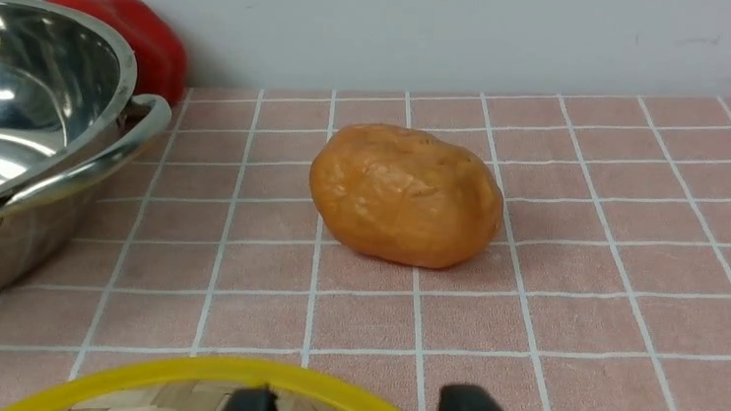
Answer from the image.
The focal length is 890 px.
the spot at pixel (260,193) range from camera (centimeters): 49.4
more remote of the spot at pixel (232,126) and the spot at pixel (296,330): spot at pixel (232,126)
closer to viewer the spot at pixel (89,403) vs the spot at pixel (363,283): spot at pixel (89,403)
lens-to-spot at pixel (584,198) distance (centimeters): 47.7
